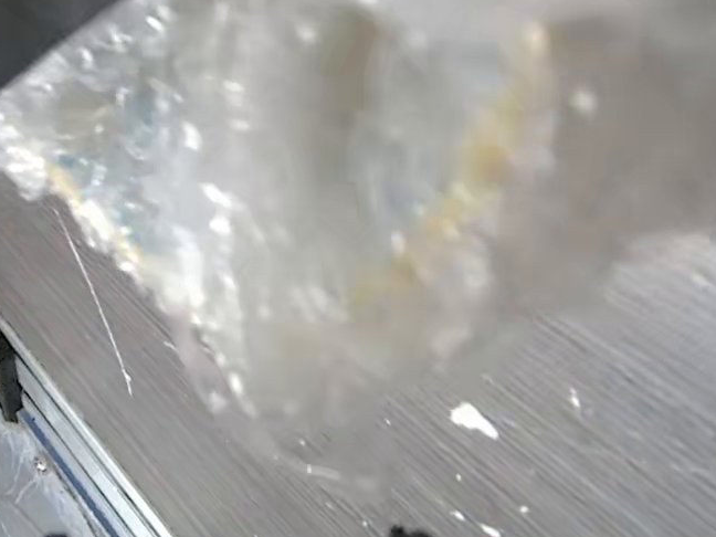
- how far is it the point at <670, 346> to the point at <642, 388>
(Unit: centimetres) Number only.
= 1.1
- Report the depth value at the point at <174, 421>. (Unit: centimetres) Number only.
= 29.2
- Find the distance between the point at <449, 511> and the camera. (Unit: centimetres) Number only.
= 19.1
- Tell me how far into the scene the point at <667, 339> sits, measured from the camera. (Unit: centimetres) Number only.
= 12.7
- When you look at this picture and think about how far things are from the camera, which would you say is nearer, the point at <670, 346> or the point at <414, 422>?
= point at <670, 346>
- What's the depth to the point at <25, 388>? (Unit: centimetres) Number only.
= 42.9
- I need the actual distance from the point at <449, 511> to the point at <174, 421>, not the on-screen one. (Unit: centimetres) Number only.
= 13.7
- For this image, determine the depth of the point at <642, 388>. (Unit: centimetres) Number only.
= 13.6
